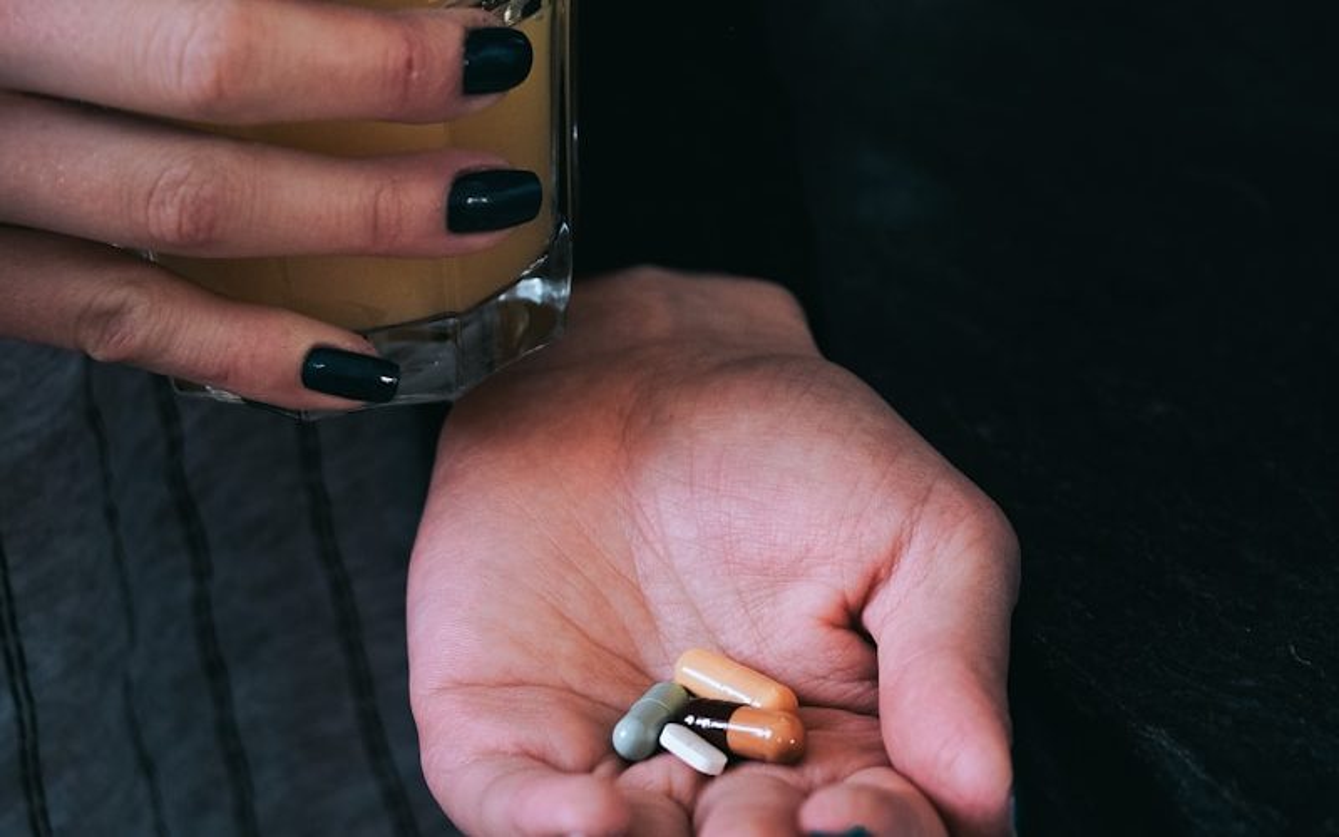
What does the orange capsule seen at (747, 730) measure across?
0.7 cm
The pill seen at (730, 682) — real length?
1.9 cm
How much distance separates the camera from the orange capsule seen at (747, 730)?
35.5 cm
Depth estimate for the glass base seen at (462, 337), please.
39.3 cm
Please, the length of the glass base seen at (462, 337)?
6.3 cm
